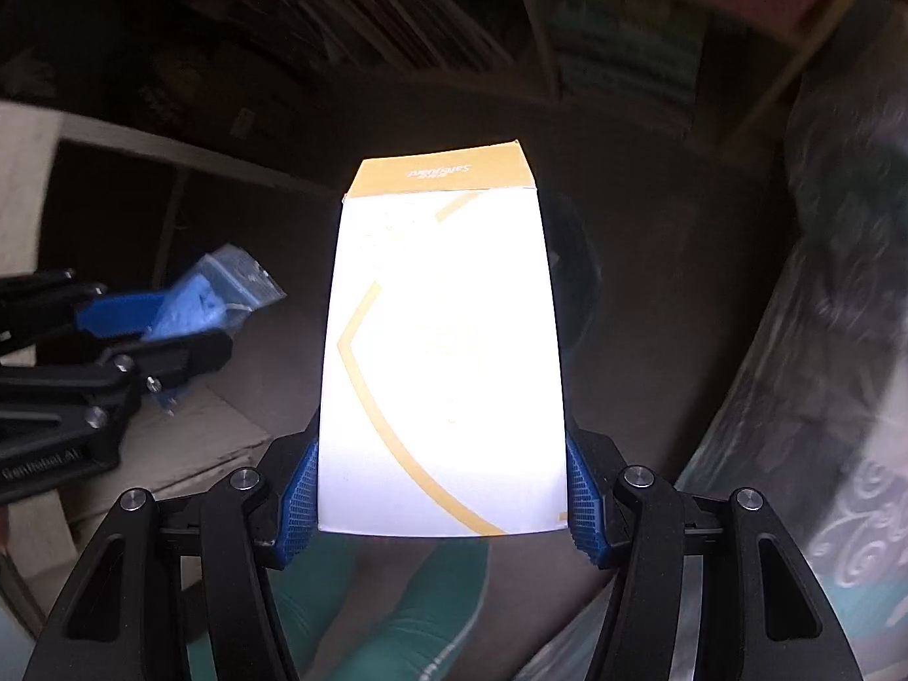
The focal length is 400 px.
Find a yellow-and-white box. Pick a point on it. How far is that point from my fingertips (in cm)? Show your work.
Where the fingertips would meet: at (444, 412), depth ≈ 12.9 cm
Yellow-and-white box: at (441, 401), depth ≈ 8.9 cm
Forward = object depth - fingertip depth = 8.9 - 12.9 = -4.0 cm
Right of the fingertips ≈ -0.1 cm
Down from the fingertips ≈ -1.4 cm
Distance = √(forward² + right² + down²) = √((-4.0)² + (-0.1)² + (-1.4)²) = 4.2 cm
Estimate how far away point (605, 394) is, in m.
0.616
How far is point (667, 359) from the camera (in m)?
0.580
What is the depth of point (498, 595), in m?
0.670
